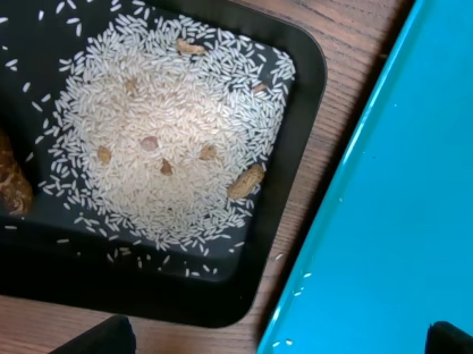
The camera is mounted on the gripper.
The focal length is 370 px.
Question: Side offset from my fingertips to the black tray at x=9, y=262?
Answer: The lateral shift required before the jaws line up with the black tray is 17.4 centimetres to the left.

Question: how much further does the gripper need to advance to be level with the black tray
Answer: For the fingertips to be even with the black tray, the arm must advance 12.3 centimetres.

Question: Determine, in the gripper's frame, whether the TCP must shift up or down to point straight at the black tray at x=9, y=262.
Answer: To aim directly at the black tray at x=9, y=262, the end effector must shift, in its own frame, down.

